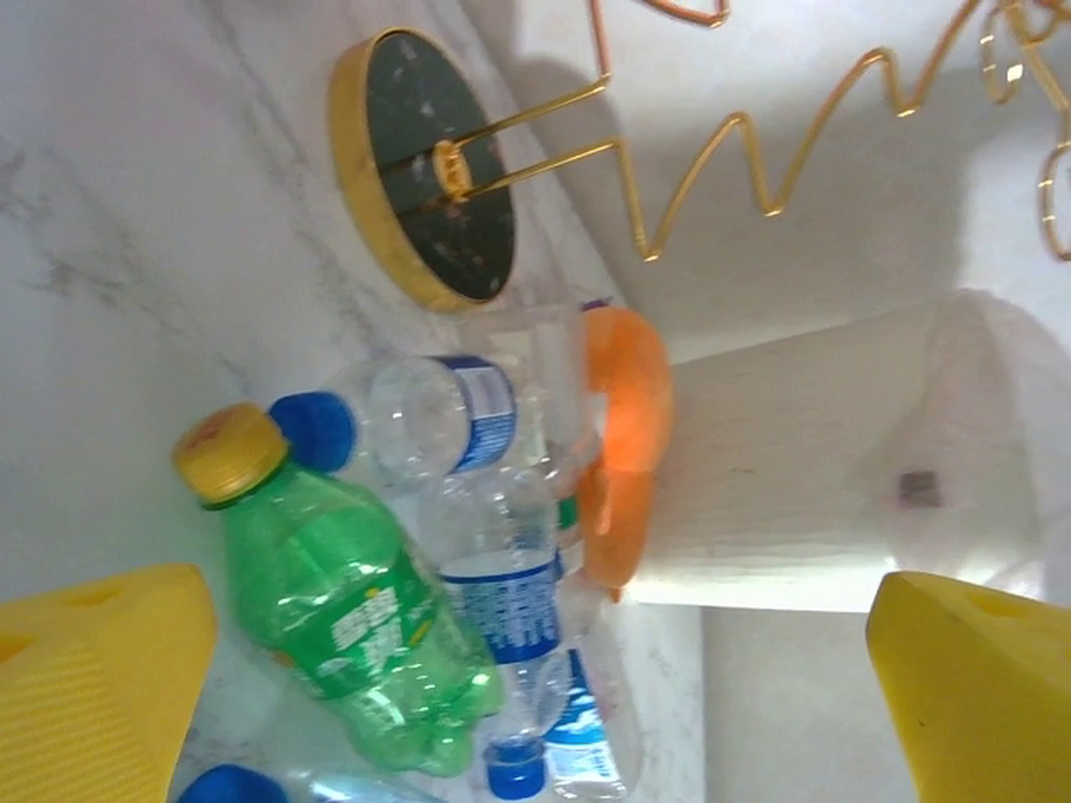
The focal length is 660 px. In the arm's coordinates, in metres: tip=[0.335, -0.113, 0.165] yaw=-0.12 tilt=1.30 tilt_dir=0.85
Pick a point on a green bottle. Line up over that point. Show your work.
Green bottle: pixel (352, 619)
Going straight down, the gripper lands: left of the picture
Offset right in the picture ~ 0.079 m
Offset up in the picture ~ 0.006 m
Picture right, in the arm's axes = (cos(yaw), sin(yaw)) = (cos(-0.12), sin(-0.12)) = (0.993, -0.120)
Picture up, in the arm's axes = (-sin(yaw), cos(yaw)) = (0.120, 0.993)
Move = offset right * picture right + offset up * picture up = 0.079 * (0.993, -0.120) + 0.006 * (0.120, 0.993) = (0.079, -0.004) m
Goal = tip + move = (0.335, -0.113) + (0.079, -0.004) = (0.414, -0.117) m
Distance to move = sqrt(0.079**2 + (-0.004)**2) = 0.079 m
Lined up to begin with (within 0.02 m)? 0.079 >= 0.02, so no
